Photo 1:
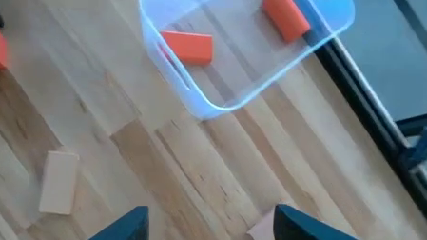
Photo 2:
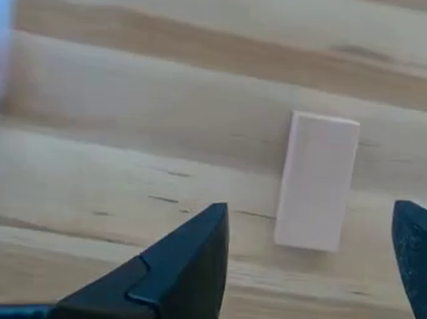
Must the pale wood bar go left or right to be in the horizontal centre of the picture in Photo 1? right
